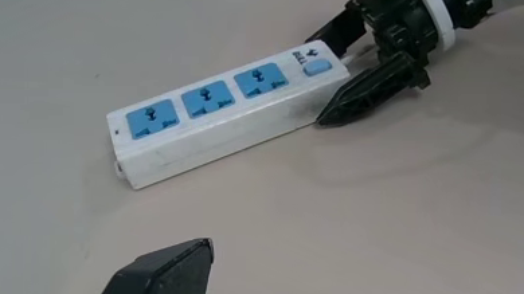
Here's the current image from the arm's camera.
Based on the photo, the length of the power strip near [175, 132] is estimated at 17.4 centimeters.
